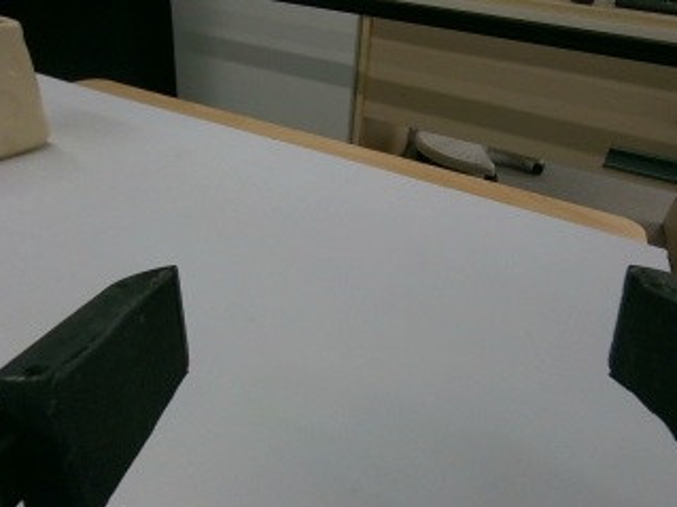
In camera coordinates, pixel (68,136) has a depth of 0.48 meters.
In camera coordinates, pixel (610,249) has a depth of 0.37 meters.
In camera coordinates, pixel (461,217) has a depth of 0.40 meters.
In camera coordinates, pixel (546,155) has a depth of 1.37 meters.
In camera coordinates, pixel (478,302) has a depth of 0.30 meters.
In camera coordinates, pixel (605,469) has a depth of 0.20 meters.
